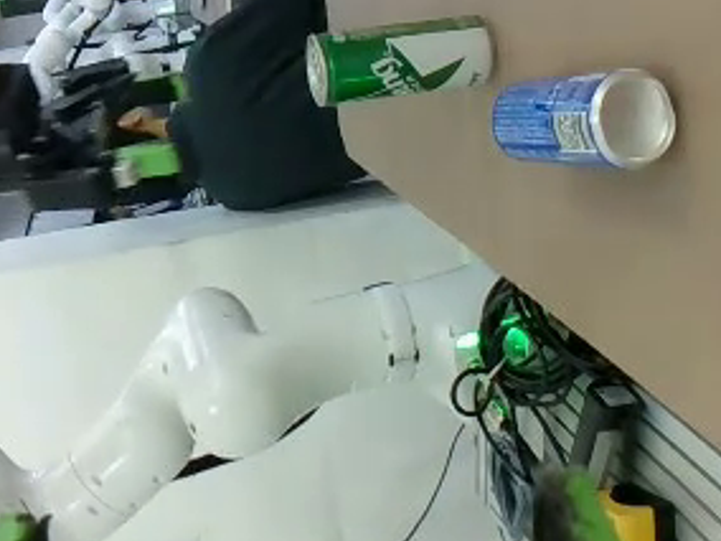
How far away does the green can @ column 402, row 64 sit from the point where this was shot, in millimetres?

640 millimetres

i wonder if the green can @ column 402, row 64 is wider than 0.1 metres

No

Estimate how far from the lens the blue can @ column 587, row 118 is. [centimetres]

45.2 centimetres

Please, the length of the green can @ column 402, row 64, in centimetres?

14.0 centimetres

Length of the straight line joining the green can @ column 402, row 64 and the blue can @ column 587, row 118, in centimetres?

21.3 centimetres

